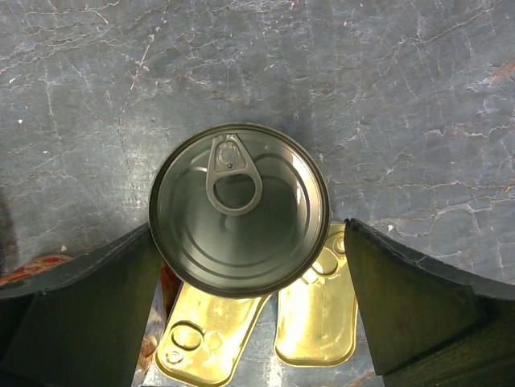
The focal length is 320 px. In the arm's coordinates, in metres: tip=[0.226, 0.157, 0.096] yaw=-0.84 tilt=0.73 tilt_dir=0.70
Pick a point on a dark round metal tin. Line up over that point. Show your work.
Dark round metal tin: at (239, 210)
Where the gripper would land: (253, 230)
Error right in the picture ≈ -0.006 m
Error up in the picture ≈ 0.014 m
Picture right, in the arm's axes = (cos(yaw), sin(yaw)) = (cos(-0.84), sin(-0.84)) = (0.667, -0.745)
Picture up, in the arm's axes = (-sin(yaw), cos(yaw)) = (0.745, 0.667)
Move = error right × picture right + error up × picture up = -0.006 × (0.667, -0.745) + 0.014 × (0.745, 0.667) = (0.006, 0.014) m
New position = tip + move = (0.226, 0.157) + (0.006, 0.014) = (0.232, 0.171) m
Distance to move = √(0.006² + 0.014²) = 0.015 m
Lined up already (within 0.02 m)? 0.015 < 0.02, so yes
